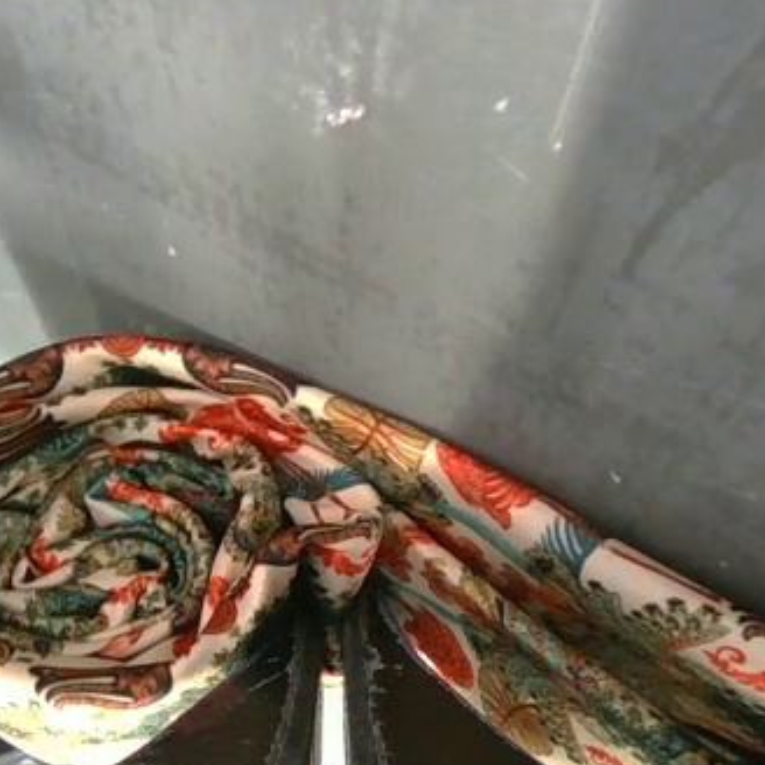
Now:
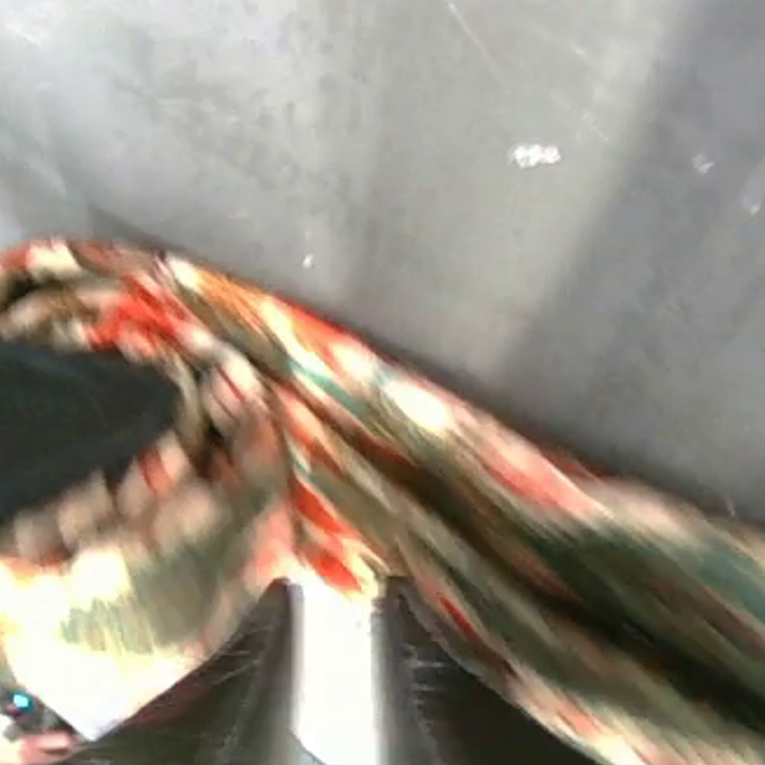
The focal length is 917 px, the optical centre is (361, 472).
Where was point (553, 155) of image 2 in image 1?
[361, 109]
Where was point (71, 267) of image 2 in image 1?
moved
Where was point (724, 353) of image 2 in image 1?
[569, 309]
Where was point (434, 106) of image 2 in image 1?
[241, 70]
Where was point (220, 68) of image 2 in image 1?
[43, 54]
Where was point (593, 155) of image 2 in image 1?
[397, 106]
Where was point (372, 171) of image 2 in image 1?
[202, 148]
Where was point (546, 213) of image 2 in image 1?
[369, 175]
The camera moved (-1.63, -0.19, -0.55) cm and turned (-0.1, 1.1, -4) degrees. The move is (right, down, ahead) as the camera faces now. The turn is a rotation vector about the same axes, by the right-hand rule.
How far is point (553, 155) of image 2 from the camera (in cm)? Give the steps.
Match in image 1: (361, 109)
Lens distortion: small
Without the rotation = (361, 109) rotated by (0.1, -1.1, 4) degrees = (369, 107)
Parallax in x = 369 - 553 = -184 px
Pixels from centre = 369 - 361 = 8 px
Depth = (focal length × move right - pixels from centre × move ahead) / parallax = (917 × (-1.63) - 8 × (-0.55)) / (-184) = (-1494.71 - (-4.4)) / (-184) = -1490.31 / (-184) = 8.1 cm
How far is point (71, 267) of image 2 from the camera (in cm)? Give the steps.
Match in image 1: it moved, so can't triangulate
Estimated depth ≈ 13.5 cm
